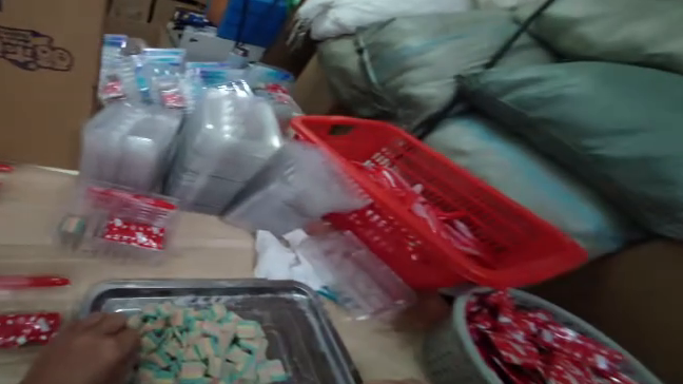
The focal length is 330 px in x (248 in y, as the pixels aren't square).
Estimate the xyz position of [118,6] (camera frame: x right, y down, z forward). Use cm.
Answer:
(-160.7, -191.3, 200.7)

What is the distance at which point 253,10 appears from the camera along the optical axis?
4.474 feet

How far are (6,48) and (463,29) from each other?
98.1cm

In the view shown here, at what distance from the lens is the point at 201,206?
506mm

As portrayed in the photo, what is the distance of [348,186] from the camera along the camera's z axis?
21.96 inches

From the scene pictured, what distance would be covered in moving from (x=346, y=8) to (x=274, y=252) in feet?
3.537

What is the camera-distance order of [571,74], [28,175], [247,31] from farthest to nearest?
[247,31]
[571,74]
[28,175]

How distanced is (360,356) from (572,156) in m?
0.572

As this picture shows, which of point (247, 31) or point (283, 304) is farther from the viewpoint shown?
point (247, 31)

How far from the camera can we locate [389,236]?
598mm

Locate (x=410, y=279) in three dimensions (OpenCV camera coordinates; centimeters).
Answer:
(8.6, 16.5, 59.1)

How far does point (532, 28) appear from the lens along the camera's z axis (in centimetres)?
87.9

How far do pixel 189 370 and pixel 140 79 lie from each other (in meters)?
0.587

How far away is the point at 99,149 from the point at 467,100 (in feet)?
2.550

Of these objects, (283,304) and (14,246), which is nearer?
(14,246)

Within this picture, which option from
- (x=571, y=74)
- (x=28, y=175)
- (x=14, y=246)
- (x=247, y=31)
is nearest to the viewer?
(x=14, y=246)

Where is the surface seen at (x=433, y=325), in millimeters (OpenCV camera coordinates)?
(110, 242, 586)

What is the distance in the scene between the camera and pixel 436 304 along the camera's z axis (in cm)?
63.9

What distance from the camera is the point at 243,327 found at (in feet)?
1.338

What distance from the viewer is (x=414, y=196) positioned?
78.3cm

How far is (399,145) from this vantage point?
90.6cm

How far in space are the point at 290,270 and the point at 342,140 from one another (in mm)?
411
